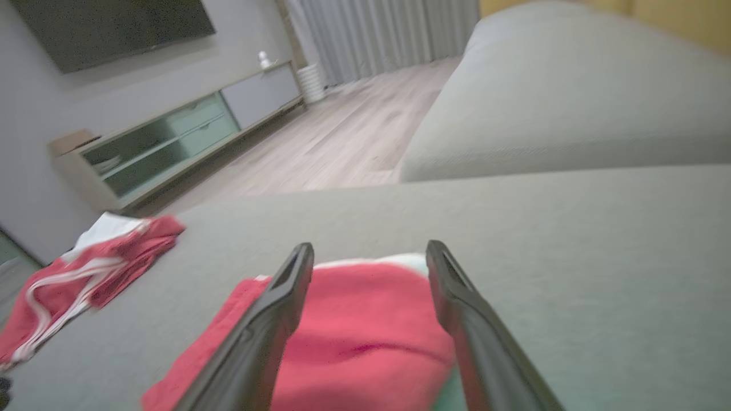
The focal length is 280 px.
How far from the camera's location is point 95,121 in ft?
5.537

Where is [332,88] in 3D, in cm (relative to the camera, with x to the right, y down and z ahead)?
(-44.4, -183.4, 367.9)

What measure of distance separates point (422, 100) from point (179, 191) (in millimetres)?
1856

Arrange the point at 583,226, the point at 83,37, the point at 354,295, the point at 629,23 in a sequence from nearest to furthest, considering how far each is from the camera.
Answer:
the point at 354,295 → the point at 583,226 → the point at 629,23 → the point at 83,37

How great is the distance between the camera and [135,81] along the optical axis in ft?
6.123

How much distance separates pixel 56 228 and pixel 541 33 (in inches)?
98.18

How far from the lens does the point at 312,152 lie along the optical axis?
177.9cm

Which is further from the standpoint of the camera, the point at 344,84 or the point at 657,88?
the point at 344,84

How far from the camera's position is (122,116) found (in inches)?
71.47

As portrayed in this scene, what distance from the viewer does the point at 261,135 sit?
2665 millimetres

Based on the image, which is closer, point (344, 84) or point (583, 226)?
point (583, 226)

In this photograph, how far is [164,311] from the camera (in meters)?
0.267

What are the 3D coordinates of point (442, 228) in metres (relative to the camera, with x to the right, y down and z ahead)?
(0.065, 0.000, 0.239)

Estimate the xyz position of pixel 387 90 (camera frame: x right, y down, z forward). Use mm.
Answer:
(196, -1258, 2554)

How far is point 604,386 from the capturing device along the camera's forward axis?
119 millimetres

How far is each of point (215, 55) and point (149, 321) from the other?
2.861 metres

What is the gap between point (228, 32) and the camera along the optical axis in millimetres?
2483

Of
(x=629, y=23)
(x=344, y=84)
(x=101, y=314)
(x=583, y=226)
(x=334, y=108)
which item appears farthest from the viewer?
(x=344, y=84)

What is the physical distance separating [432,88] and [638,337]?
2348 mm

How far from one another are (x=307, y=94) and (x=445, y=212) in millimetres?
3232

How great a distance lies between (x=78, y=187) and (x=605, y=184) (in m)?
2.394

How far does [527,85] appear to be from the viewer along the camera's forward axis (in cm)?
50.9

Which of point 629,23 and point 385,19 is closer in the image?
point 629,23
